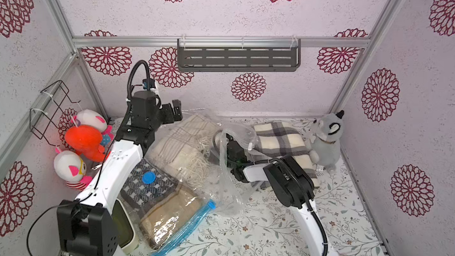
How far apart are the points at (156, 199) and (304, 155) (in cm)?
65.5
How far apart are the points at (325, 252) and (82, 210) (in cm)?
61.6
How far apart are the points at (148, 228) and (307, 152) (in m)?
0.731
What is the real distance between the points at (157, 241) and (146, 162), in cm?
32.7
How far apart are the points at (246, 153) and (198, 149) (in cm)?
22.6
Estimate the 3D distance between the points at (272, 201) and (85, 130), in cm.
79.0
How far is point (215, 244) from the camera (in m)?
0.844
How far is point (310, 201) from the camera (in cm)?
65.4
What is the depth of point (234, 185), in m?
0.989
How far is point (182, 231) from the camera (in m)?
0.828
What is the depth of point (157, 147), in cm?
107.1
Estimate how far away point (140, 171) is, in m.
0.959
